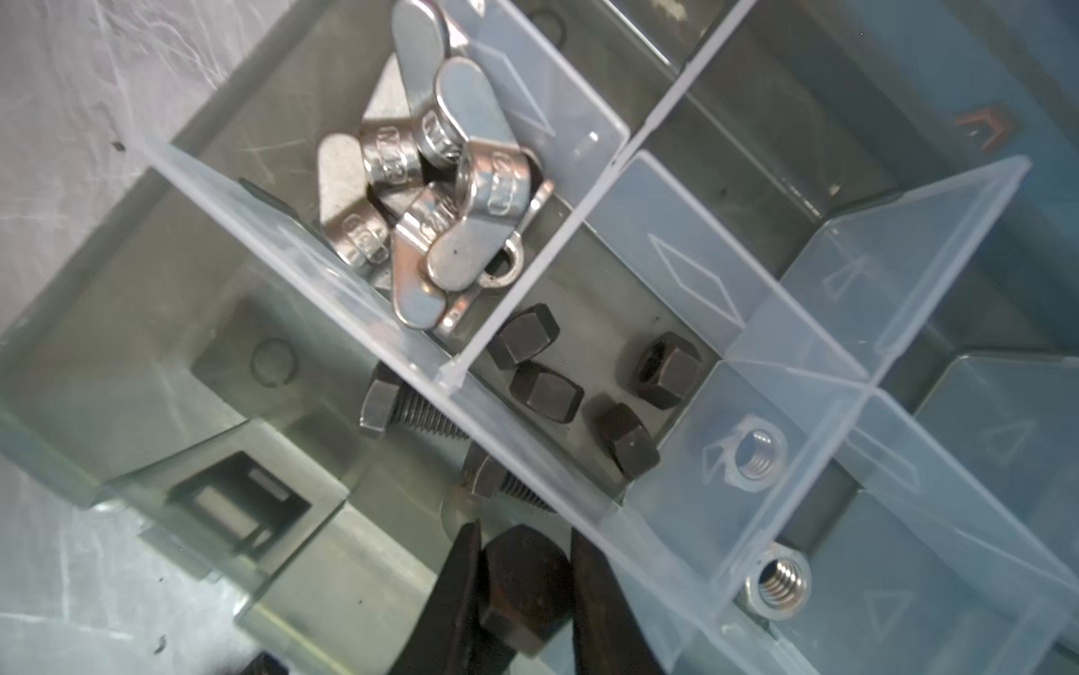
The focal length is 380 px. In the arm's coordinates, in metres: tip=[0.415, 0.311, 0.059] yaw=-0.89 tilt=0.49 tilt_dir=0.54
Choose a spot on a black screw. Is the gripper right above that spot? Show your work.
Black screw: pixel (526, 589)
Where the gripper would land: (523, 543)
Offset right in the image ≈ 0.000 m
Offset up in the image ≈ -0.002 m
Image right, in the arm's axes = (cos(yaw), sin(yaw)) = (cos(-0.89), sin(-0.89)) = (0.629, -0.777)
Image up, in the arm's axes = (-sin(yaw), cos(yaw)) = (0.777, 0.629)
Move = offset right × image right + offset up × image up = 0.000 × (0.629, -0.777) + (-0.002) × (0.777, 0.629) = (-0.002, -0.001) m
New position = tip + move = (0.415, 0.311) + (-0.002, -0.001) = (0.413, 0.310) m
Distance to move = √((-0.002)² + (-0.001)²) = 0.002 m
Lined up (within 0.02 m)? 0.002 < 0.02, so yes
